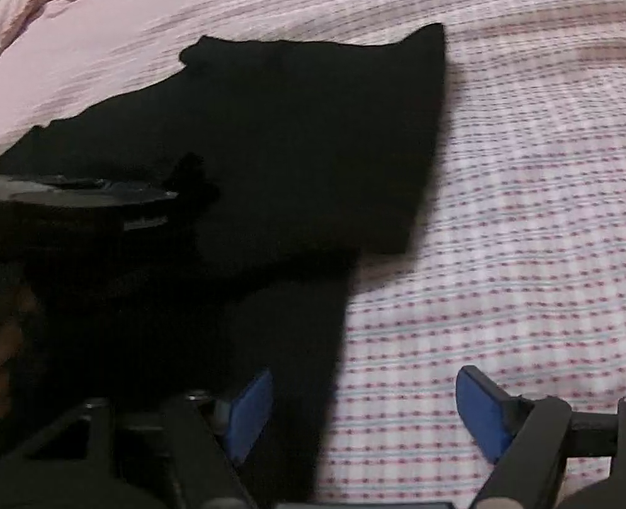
So how far away from us is the spot at [5, 344] in this picture (metres)? Just the number.
0.186
Between the spot at [616, 230] and the spot at [81, 28], what's the distance (metres)? Just the number.
0.829
How far is the spot at [495, 211] from where the picture was taken (metres)? Just the number.
0.204
